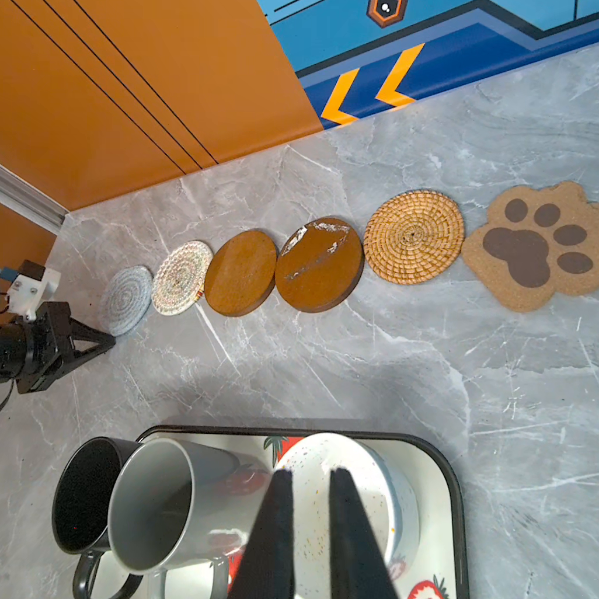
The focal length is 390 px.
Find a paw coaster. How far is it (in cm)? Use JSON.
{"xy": [537, 250], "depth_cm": 35.2}
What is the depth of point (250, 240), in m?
0.513
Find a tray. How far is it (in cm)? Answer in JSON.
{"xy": [436, 571], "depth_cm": 28.2}
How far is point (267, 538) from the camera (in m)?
0.071
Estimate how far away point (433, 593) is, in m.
0.278
